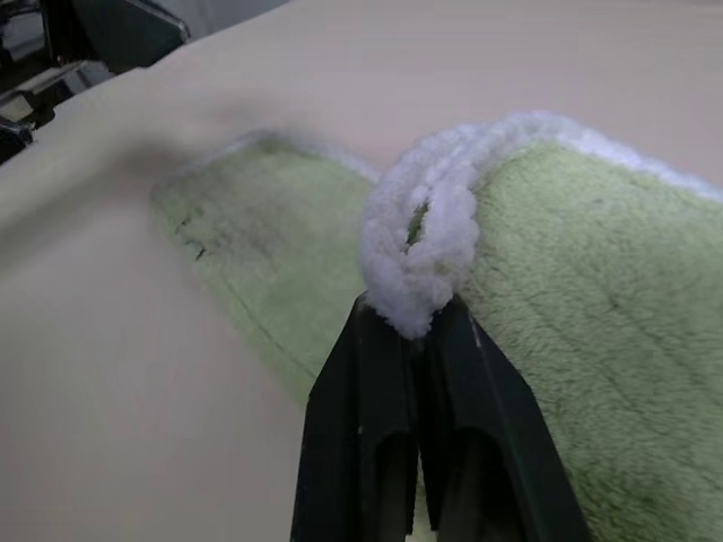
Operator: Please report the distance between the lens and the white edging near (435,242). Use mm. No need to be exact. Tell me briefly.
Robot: 79 mm or so.
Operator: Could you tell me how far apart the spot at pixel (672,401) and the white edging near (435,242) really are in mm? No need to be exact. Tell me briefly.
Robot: About 54 mm apart.
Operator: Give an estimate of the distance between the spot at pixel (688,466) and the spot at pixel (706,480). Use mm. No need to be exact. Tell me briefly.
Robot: 3 mm or so.
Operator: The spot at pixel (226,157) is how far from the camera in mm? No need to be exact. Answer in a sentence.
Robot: It's about 308 mm away.
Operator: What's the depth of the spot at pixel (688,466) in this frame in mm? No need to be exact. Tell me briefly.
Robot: About 76 mm.
